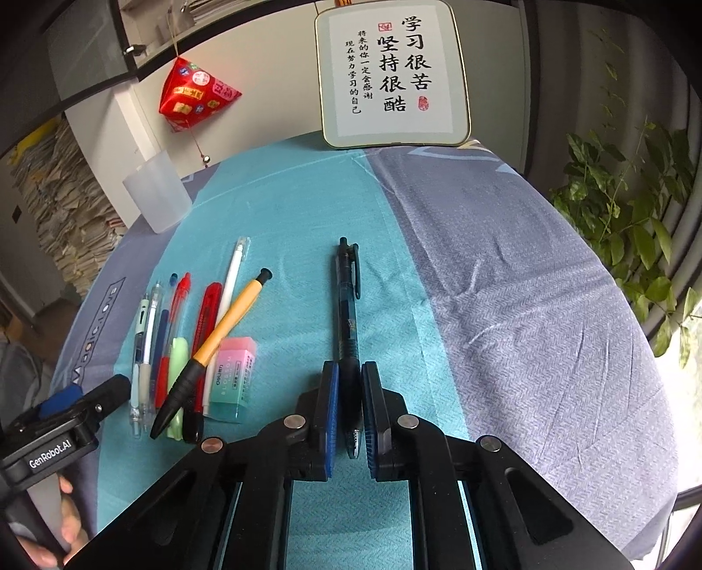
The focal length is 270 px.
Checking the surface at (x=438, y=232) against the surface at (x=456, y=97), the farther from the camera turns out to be the surface at (x=456, y=97).
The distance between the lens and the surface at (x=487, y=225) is 0.179 m.
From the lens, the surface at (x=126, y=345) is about 0.176 m away.
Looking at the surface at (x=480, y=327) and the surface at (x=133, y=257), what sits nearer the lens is the surface at (x=480, y=327).
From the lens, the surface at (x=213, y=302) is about 0.177 m away.
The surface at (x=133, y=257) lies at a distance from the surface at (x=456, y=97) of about 0.464 m.
